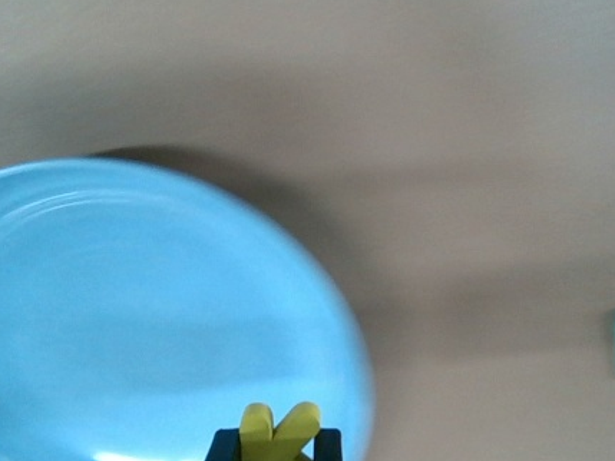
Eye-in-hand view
Q1. Give me the depth of the blue plate at (65, 331).
A1. Close to 22.7 centimetres.

Q2. what is the distance from camera to the surface at (304, 387) minus the distance to the surface at (390, 90)
A2. Estimated 3.3 centimetres.

Q3. 10 centimetres: is the surface at (394, 324) farther than that from the camera? Return a boolean.
A3. true

Q4. Give me the range from the camera to the surface at (598, 99).
A4. Estimated at 19.3 centimetres.

Q5. What distance separates the surface at (155, 141) from the camera?
A5. Maybe 20.5 centimetres.

Q6. Camera-to-surface at (101, 141) range?
A6. That's 20.6 centimetres.

Q7. If I'm looking through this camera, how far away is the surface at (609, 10)?
A7. It's 18.4 centimetres away.

